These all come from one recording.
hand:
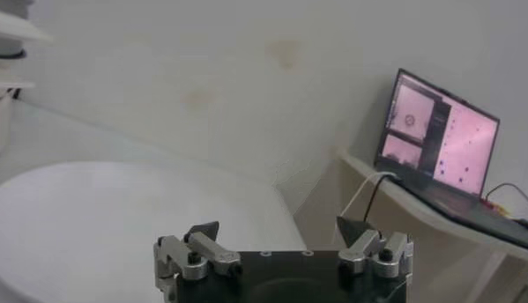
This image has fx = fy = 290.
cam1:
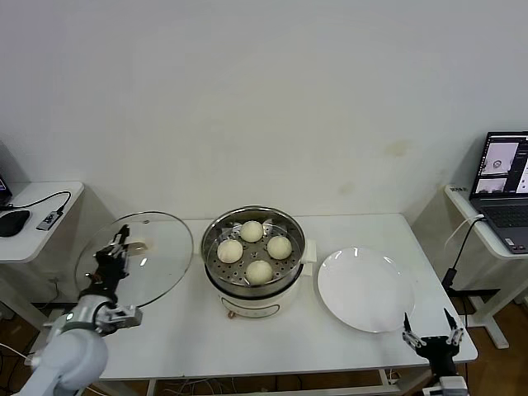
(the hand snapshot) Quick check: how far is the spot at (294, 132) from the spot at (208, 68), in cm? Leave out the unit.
26
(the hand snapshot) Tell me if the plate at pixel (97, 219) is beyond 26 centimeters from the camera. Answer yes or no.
yes
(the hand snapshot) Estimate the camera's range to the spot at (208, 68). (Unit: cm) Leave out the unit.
67
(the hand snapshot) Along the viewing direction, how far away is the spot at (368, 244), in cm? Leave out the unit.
16
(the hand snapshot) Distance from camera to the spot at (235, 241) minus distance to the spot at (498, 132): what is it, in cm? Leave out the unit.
-43
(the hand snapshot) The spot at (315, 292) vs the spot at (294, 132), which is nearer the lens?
spot at (315, 292)
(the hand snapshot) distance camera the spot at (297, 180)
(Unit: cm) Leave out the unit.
79
